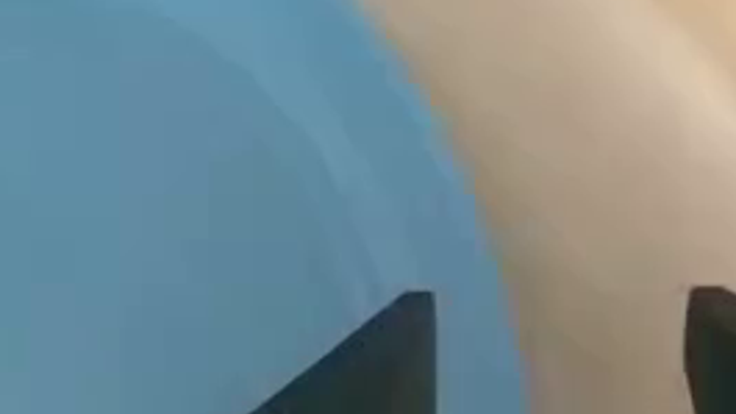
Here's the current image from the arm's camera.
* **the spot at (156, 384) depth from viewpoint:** 18.9 cm.
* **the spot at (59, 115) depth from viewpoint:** 19.8 cm.
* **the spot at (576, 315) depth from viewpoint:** 16.9 cm.
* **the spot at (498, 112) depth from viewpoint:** 17.6 cm.
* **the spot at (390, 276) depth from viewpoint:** 17.4 cm.
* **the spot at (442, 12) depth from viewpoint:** 18.0 cm.
